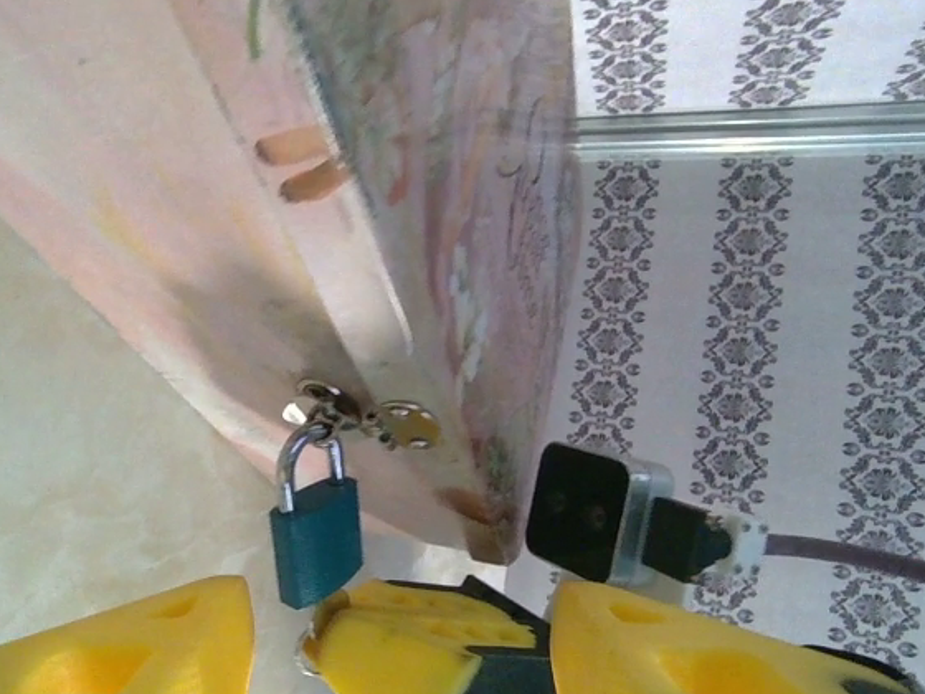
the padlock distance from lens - 152 millimeters
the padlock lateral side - left
